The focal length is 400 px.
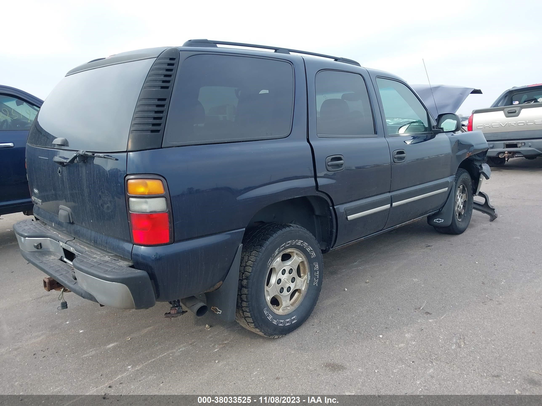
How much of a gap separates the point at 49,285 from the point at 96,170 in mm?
1063

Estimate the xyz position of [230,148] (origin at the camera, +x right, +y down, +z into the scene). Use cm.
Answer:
(-24, -32, 238)

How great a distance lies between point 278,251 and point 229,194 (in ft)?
1.89

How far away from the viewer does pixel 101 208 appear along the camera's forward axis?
7.48ft

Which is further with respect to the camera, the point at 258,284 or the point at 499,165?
the point at 499,165

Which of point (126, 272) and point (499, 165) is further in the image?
point (499, 165)

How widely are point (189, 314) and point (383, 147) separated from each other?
83.4 inches

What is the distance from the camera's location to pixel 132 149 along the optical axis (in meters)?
2.10

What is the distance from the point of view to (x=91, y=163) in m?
2.28

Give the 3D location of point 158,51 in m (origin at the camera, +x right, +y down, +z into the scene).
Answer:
(-0.65, -0.88, 2.34)

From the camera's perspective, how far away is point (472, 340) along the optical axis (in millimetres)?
2654

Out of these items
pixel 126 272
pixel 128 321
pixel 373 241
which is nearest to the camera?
pixel 126 272

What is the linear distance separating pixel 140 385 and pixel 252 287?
859 mm

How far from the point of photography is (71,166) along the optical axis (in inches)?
96.3

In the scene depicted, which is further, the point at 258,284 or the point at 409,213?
the point at 409,213

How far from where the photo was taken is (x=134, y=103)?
2197mm

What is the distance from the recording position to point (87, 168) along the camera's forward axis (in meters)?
2.30

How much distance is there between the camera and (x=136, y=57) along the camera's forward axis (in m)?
2.41

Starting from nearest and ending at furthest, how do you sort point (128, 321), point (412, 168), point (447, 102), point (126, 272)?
point (126, 272) → point (128, 321) → point (412, 168) → point (447, 102)

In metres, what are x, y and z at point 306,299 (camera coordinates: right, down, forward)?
(0.26, 0.71, 2.94)

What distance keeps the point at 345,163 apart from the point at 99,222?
1.78m

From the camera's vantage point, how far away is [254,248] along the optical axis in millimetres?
2561

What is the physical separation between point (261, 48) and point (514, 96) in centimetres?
946
